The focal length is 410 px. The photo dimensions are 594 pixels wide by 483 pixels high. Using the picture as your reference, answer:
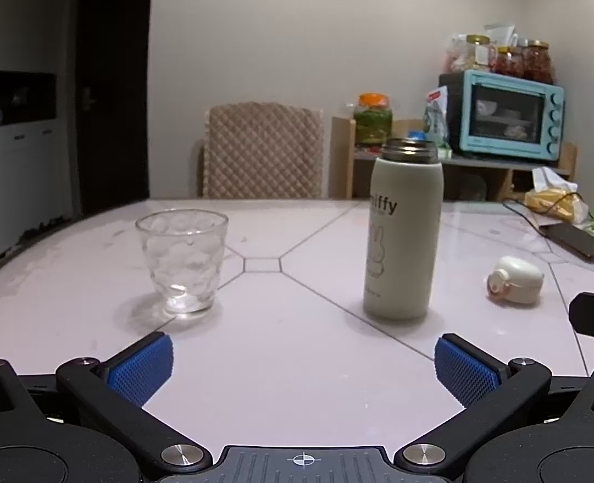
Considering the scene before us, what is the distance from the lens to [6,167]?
2017mm

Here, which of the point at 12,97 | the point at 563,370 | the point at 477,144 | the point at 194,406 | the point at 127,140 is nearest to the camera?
the point at 194,406

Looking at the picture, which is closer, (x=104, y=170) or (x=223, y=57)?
(x=223, y=57)

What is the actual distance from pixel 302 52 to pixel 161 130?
0.614 m

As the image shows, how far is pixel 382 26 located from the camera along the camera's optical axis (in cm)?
142.5

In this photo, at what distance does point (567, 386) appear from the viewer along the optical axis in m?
0.083

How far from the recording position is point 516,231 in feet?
2.189

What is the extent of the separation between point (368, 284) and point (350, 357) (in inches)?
3.32

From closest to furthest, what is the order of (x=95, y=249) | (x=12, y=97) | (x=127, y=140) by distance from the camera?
(x=95, y=249) → (x=12, y=97) → (x=127, y=140)

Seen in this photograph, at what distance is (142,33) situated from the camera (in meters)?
2.617

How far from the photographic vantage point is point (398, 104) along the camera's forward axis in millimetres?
1520

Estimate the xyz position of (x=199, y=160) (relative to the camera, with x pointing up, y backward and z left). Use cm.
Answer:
(31.1, -154.8, 37.6)

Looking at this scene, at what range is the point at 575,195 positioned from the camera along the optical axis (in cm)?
74.1

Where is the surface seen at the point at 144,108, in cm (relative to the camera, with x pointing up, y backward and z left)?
(96.7, -277.2, 111.9)

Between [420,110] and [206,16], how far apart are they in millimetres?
910

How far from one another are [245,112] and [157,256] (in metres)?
1.129

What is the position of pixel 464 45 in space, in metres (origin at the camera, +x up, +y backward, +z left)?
(0.703, -1.279, -0.600)

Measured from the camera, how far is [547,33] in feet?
4.163

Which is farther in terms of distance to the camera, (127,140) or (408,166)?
(127,140)

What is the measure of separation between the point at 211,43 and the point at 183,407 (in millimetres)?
1462

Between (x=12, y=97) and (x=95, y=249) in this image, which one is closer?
(x=95, y=249)

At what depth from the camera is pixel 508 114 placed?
1.296 m

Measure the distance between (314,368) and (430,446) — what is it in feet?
0.813
